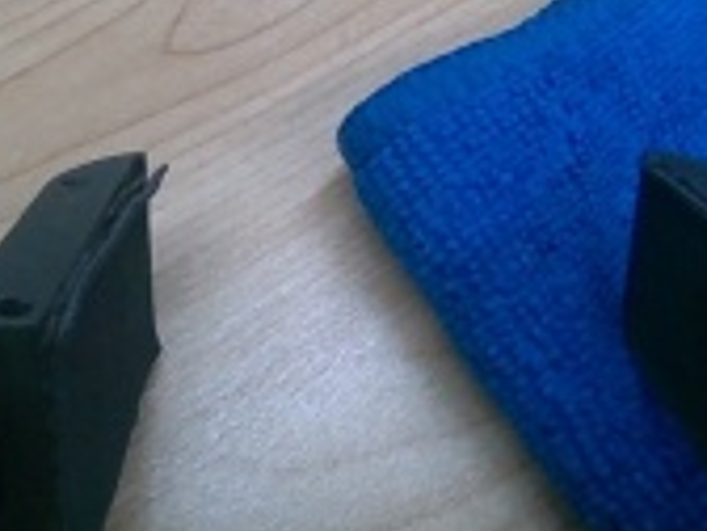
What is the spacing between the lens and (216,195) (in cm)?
11.8

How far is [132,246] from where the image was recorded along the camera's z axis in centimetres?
8.4

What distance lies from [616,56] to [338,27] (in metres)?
0.040

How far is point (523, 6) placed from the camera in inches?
5.35

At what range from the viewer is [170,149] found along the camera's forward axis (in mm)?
119

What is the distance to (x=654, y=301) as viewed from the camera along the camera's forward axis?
9.1 cm

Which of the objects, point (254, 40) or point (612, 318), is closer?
point (612, 318)

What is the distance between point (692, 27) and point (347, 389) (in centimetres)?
6.4

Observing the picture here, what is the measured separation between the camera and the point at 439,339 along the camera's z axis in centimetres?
11.5

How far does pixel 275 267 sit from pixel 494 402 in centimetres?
3.1

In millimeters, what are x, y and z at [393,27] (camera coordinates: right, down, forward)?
(6, -35, 131)

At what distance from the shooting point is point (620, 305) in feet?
0.322

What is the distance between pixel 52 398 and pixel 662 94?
0.080 m

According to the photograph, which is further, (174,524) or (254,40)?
(254,40)

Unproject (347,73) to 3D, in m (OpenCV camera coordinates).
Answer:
(-0.001, -0.027, 0.127)

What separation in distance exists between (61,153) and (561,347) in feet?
0.219

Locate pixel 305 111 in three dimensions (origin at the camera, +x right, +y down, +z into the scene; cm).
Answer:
(-0.7, -2.1, 12.4)

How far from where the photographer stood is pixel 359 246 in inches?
4.61

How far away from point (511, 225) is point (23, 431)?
54mm

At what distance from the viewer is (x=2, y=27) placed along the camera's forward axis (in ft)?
0.403
